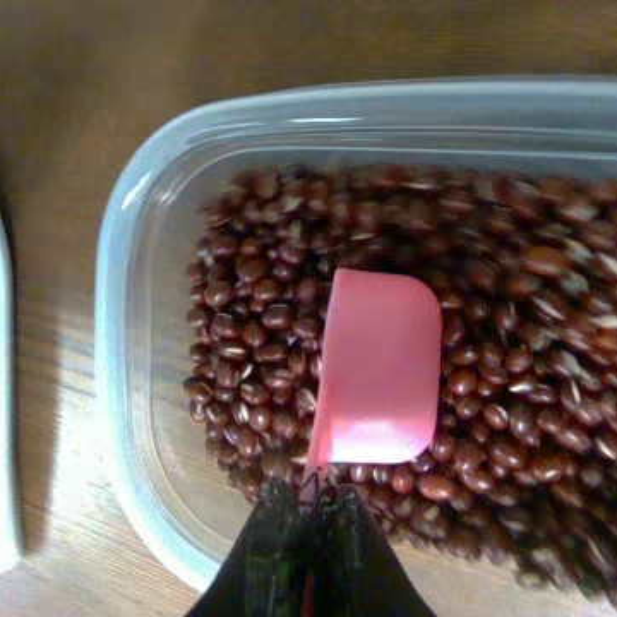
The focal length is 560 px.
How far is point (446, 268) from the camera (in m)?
0.13
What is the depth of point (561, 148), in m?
0.10
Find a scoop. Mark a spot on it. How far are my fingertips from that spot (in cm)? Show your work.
Where the fingertips would meet: pixel (321, 512), depth: about 9.5 cm
Scoop: pixel (374, 420), depth: about 11.6 cm
Ahead = object depth - fingertip depth = 11.6 - 9.5 = 2.1 cm
Right of the fingertips: about 1.1 cm
Down from the fingertips: about -1.1 cm
Total distance = sqrt(ahead^2 + right^2 + down^2) = sqrt(2.1^2 + 1.1^2 + (-1.1)^2) = 2.6 cm
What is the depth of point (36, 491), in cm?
27.5
